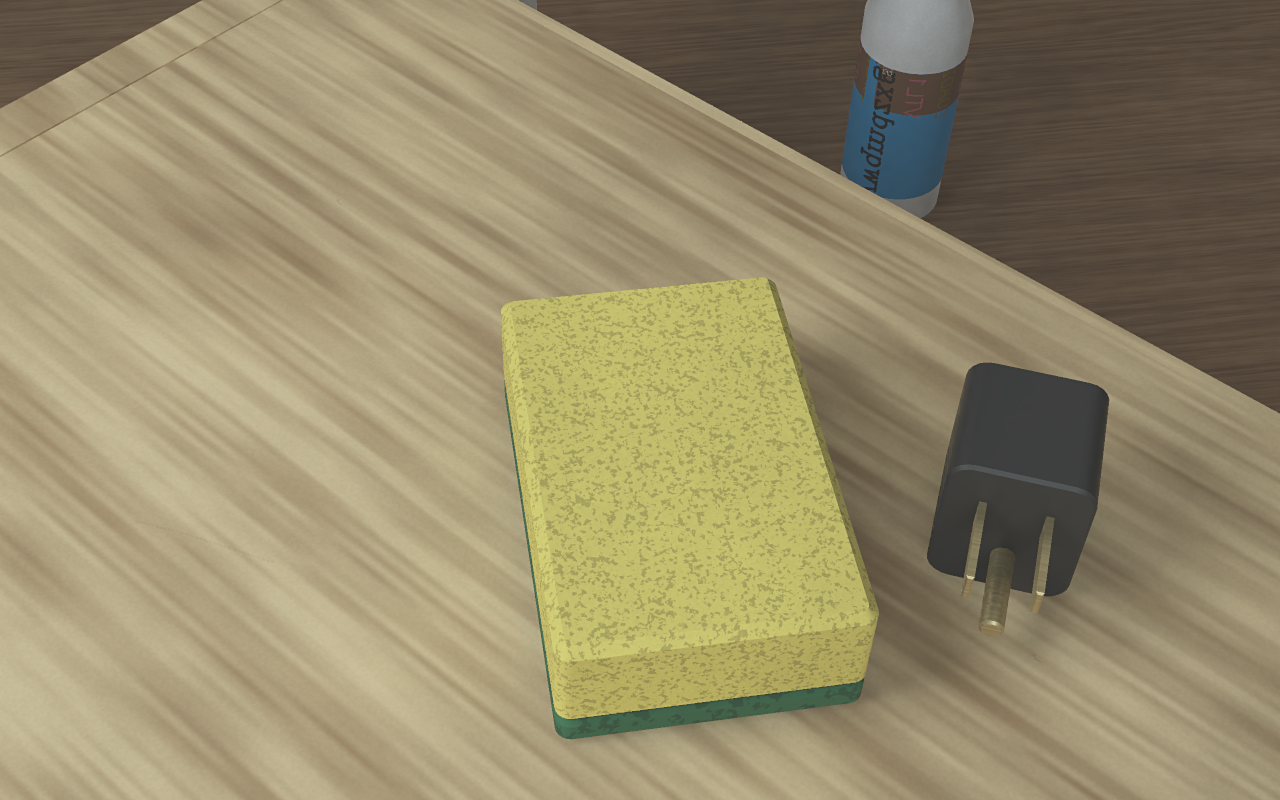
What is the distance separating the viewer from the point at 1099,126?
2.757 feet

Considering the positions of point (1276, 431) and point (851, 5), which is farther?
point (851, 5)

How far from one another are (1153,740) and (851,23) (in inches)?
25.21

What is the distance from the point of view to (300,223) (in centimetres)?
40.2

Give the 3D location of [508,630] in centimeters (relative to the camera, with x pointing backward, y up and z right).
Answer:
(-32.4, -4.5, -2.5)

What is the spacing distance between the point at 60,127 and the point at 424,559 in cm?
16.9

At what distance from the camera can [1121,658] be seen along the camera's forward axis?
324mm

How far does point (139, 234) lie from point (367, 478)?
0.096m

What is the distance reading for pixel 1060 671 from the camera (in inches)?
12.65

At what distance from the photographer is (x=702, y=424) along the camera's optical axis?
32.4 cm

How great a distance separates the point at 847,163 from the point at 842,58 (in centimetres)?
11.5

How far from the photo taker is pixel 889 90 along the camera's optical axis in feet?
2.406

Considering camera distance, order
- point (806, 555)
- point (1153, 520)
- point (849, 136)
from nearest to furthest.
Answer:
point (806, 555) → point (1153, 520) → point (849, 136)

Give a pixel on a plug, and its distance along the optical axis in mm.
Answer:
[1018, 485], 311 mm

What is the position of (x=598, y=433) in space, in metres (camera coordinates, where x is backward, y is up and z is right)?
(-0.321, -0.006, -0.008)

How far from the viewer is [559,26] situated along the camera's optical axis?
45.9cm

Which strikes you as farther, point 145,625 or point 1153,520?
point 1153,520

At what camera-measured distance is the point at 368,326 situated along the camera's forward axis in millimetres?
379
